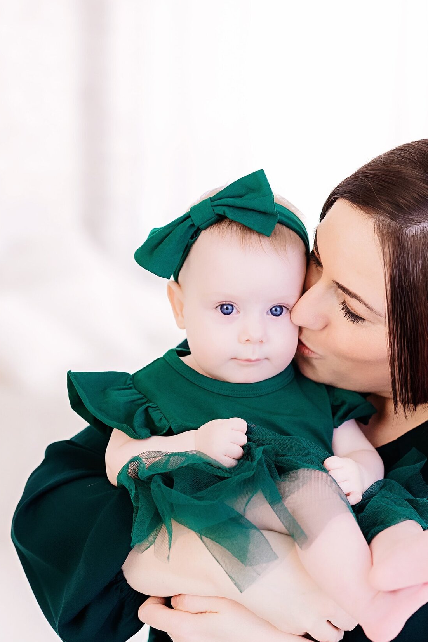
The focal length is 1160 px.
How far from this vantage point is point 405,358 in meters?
1.19

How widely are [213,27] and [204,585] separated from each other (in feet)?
14.0

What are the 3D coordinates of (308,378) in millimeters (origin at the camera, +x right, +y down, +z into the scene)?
(106, 64, 1293)

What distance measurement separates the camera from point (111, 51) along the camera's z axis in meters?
5.21

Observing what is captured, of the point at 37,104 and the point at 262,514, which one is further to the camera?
the point at 37,104

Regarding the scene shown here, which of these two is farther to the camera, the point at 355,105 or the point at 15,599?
the point at 355,105

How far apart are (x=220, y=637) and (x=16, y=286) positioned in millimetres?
3571

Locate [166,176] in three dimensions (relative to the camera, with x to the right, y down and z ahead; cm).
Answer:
(-22, -66, 533)

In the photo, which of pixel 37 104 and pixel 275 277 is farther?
pixel 37 104

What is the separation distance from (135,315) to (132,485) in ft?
10.7

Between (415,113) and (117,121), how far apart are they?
1.38 m

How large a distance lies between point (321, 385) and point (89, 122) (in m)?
4.17

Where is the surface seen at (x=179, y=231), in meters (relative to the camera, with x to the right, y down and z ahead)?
(-0.04, -0.10, 1.25)

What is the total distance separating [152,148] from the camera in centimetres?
534

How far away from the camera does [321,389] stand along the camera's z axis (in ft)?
4.21

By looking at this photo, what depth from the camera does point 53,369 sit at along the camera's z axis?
159 inches

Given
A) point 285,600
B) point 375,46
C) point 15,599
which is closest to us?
point 285,600

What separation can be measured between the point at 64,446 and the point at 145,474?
25 cm

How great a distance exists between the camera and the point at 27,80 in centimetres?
490

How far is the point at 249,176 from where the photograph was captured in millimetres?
1229

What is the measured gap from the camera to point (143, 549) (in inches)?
46.6

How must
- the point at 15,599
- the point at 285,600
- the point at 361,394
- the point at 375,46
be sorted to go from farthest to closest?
the point at 375,46 → the point at 15,599 → the point at 361,394 → the point at 285,600

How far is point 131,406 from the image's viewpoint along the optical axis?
1257 millimetres
